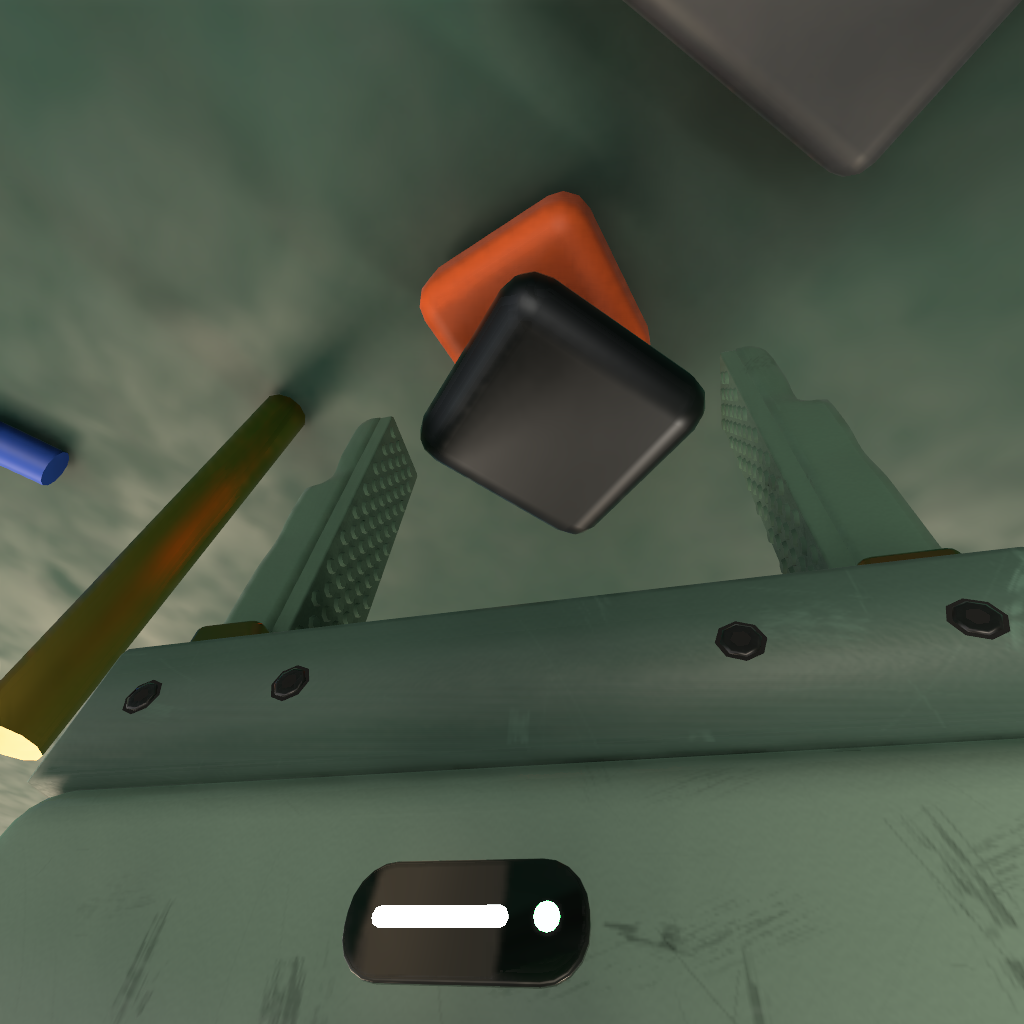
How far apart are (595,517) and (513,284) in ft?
0.213

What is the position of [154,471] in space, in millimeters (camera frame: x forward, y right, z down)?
(245, -151, -17)

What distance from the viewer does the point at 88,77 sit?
0.154 m

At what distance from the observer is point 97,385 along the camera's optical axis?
220 mm

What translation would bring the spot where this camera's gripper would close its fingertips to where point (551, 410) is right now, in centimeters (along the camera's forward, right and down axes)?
(-1.2, -0.2, 0.0)

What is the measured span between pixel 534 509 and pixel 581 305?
56 millimetres

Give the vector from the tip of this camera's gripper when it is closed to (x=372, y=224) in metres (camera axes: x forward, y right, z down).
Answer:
(0.017, -0.051, -0.059)

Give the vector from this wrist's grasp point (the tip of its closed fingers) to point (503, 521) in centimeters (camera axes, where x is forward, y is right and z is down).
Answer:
(8.4, -1.4, 2.8)

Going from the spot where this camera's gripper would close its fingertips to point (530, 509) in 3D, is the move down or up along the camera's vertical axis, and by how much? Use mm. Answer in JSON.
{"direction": "down", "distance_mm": 23}

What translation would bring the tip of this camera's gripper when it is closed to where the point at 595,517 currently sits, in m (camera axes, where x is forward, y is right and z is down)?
(0.009, 0.012, 0.026)

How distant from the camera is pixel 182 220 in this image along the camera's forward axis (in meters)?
0.175

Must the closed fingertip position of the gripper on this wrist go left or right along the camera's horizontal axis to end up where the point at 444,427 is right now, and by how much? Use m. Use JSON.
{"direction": "left", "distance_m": 0.028}

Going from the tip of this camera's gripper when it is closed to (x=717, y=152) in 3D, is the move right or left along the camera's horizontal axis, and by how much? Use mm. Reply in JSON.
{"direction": "right", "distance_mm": 40}

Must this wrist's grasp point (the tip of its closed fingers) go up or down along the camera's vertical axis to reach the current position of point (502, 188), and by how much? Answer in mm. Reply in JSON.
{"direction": "up", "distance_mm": 64}

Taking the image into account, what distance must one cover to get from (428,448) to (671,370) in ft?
0.211

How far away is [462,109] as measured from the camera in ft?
0.482

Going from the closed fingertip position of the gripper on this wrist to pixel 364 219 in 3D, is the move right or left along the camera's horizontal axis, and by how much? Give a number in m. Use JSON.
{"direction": "left", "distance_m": 0.054}

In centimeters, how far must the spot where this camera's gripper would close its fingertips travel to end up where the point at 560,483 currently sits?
1.7

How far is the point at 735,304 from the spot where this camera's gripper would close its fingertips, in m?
0.067

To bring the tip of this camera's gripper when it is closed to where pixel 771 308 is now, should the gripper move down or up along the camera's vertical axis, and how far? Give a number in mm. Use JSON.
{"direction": "up", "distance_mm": 34}
